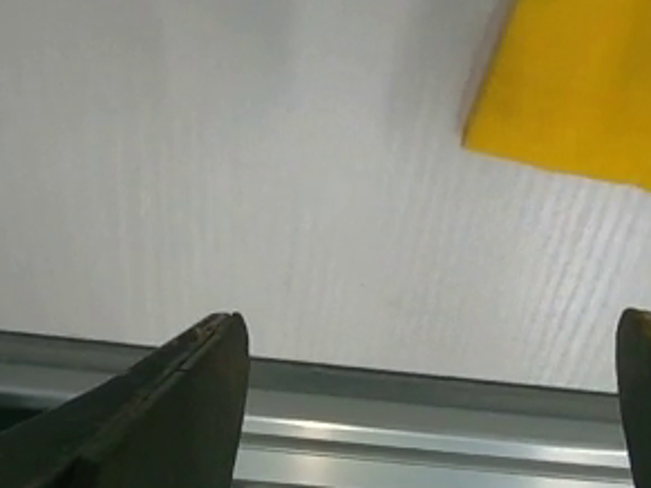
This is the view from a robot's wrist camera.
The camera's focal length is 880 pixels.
**Can you tell if point (280, 334) is closer to the camera than point (620, 182)?
a. No
b. Yes**
a

**Can you tell if point (631, 289) is closer to the camera than point (388, 473)?
a. No
b. Yes**
b

**Guess how far point (638, 240) is from the lens.
a. 0.202 m
b. 0.045 m
c. 0.095 m**
a

**is the camera less than 0.1 m away from point (356, 133)
a. No
b. Yes**
a

**Estimate how far from the lens point (484, 200) is.
a. 0.094 m
b. 0.045 m
c. 0.197 m**
c

**Could you work out the distance between point (484, 200) and point (638, 240)?
a. 0.040 m
b. 0.022 m**
a

**Point (631, 289) from point (280, 334), distance?
a. 0.095 m
b. 0.067 m**
a

